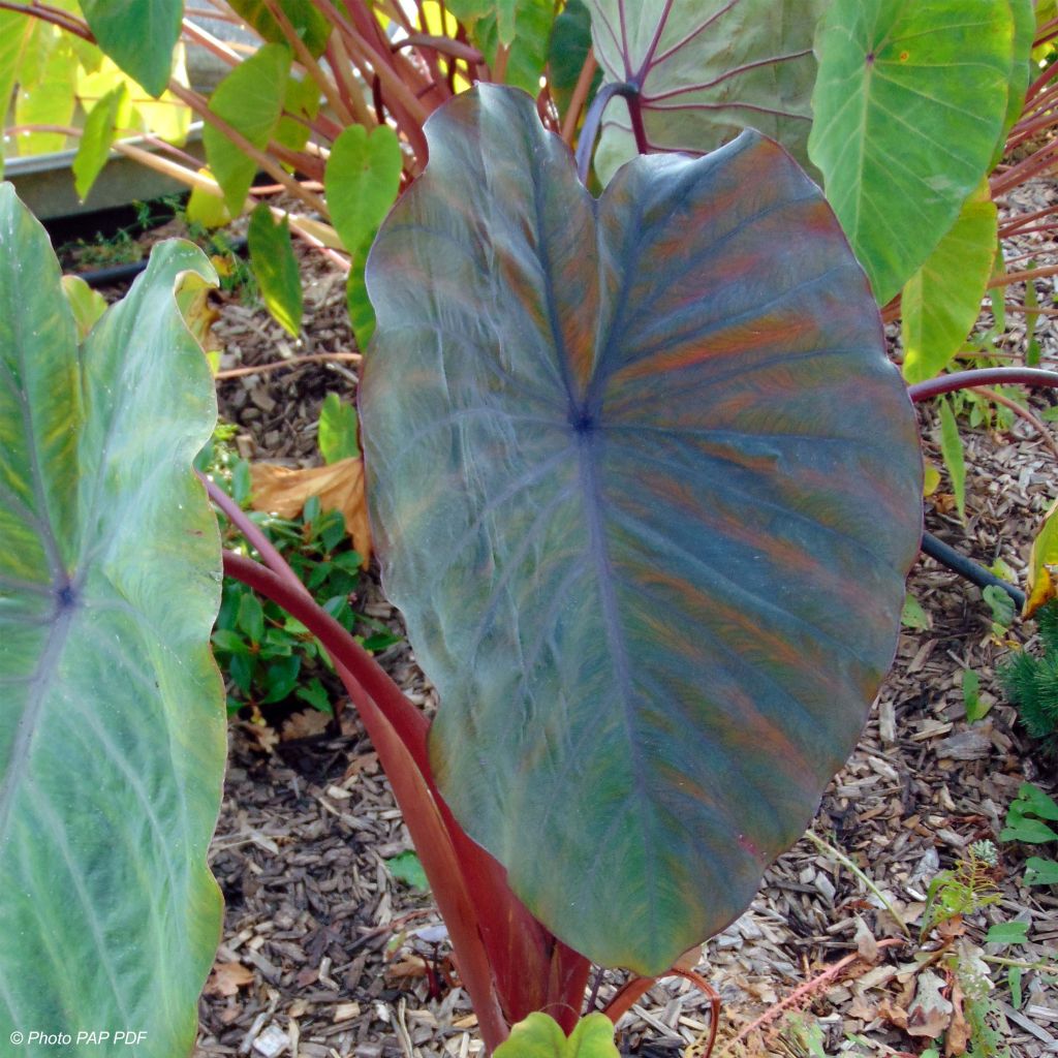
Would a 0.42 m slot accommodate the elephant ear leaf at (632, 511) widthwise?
yep

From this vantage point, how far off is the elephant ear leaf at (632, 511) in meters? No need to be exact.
roughly 0.81 m

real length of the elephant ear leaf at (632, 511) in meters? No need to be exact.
roughly 0.45 m

